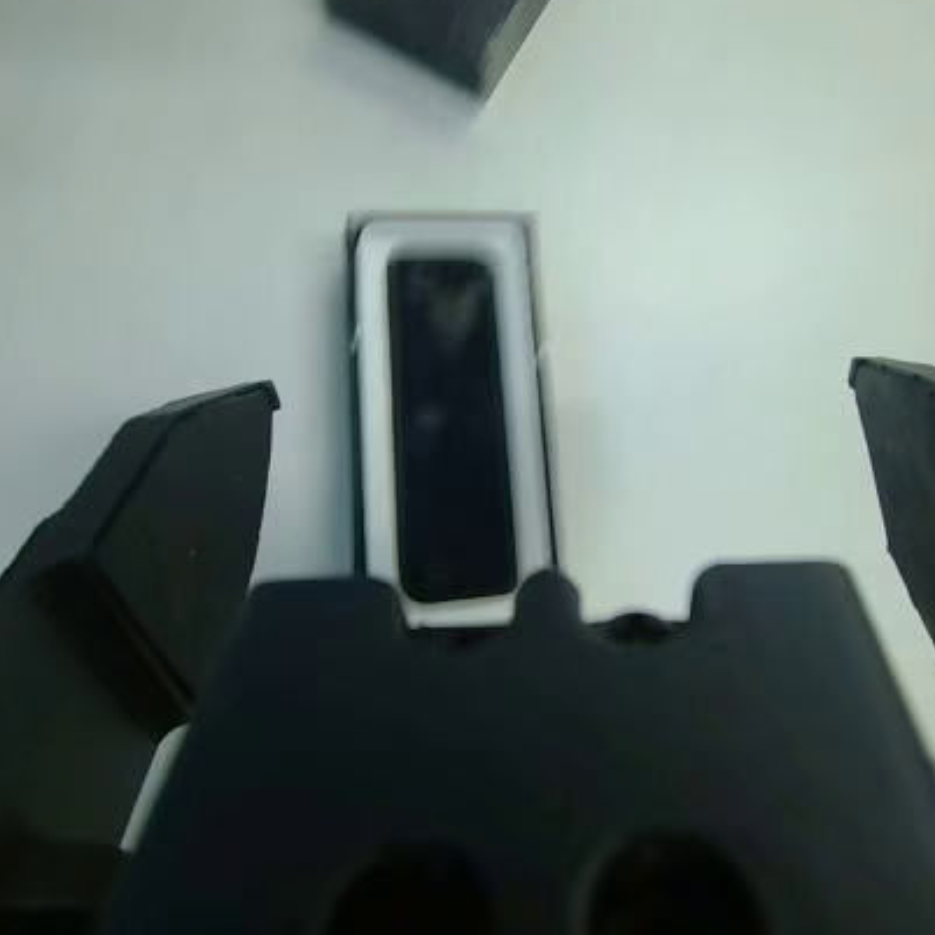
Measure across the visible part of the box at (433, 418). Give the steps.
Actual span: about 4.7 cm
Edges: (353, 421), (544, 416)
Apparent span = sqrt((544 - 353)^2 + (421 - 416)^2) = 191 px
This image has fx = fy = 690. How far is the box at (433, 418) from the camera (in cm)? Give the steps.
Distance from the camera = focal length * actual span / apparent span = 690 * 4.7 / 191 = 17.0 cm
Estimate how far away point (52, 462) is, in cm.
16.9
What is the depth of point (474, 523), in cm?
16.8
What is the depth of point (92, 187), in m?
0.184
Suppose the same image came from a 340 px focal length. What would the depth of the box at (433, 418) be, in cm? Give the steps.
Distance from the camera = focal length * actual span / apparent span = 340 * 4.7 / 191 = 8.4 cm
